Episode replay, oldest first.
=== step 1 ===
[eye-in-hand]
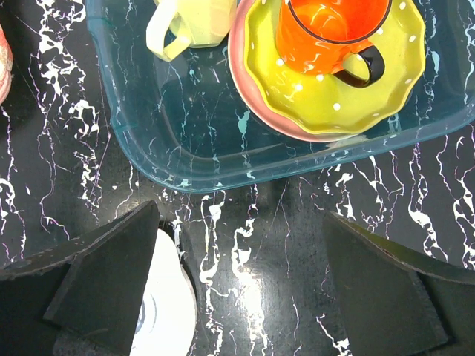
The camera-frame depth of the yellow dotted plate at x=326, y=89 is 13 inches.
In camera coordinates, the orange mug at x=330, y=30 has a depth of 12 inches.
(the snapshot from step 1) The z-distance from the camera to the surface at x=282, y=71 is 13 inches.
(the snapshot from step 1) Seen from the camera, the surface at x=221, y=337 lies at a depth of 14 inches.
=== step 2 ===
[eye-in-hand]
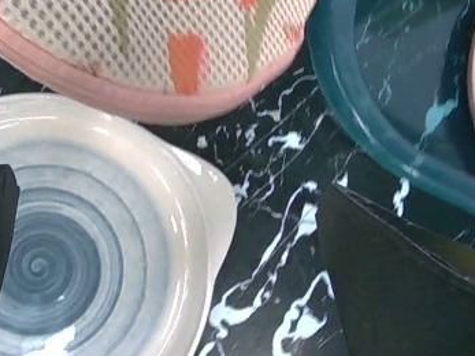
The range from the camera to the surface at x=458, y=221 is 14 inches.
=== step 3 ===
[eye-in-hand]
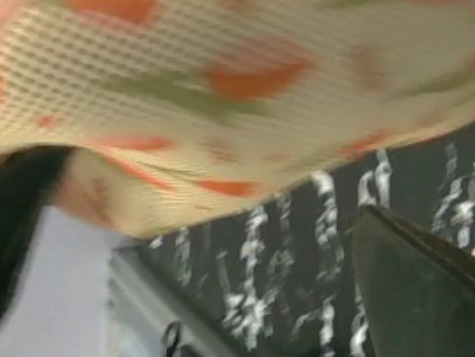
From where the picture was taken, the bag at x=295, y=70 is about 8 inches away.
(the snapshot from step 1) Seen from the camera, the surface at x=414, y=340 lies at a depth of 3 inches.
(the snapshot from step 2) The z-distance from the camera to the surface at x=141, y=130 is 11 inches.
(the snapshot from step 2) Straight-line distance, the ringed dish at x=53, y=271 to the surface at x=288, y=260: 5 inches.
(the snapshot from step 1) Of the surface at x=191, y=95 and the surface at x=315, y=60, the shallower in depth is the surface at x=315, y=60.
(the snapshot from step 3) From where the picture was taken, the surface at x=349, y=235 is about 20 inches away.
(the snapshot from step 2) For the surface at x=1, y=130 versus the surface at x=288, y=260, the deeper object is the surface at x=288, y=260.
